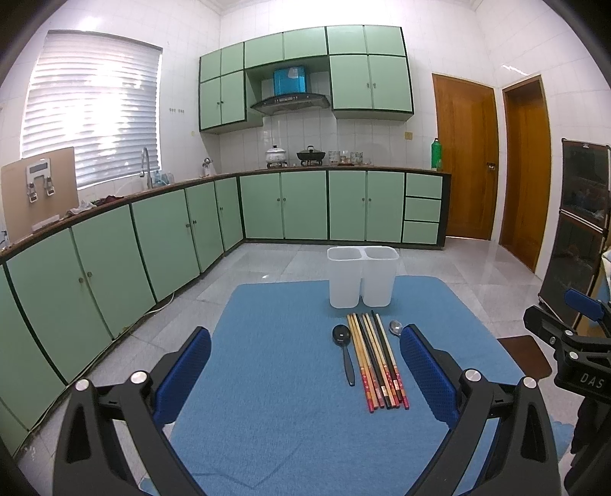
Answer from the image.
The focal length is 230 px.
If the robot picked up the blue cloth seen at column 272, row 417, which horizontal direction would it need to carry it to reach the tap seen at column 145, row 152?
left
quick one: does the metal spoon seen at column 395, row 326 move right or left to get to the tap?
left
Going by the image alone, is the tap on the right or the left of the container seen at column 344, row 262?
left
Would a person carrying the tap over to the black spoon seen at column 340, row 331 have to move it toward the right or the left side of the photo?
right
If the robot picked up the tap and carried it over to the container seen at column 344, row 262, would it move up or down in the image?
down
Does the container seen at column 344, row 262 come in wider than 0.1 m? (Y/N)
N
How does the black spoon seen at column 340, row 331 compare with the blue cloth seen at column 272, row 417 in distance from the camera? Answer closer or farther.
farther
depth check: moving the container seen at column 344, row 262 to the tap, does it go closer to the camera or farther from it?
farther
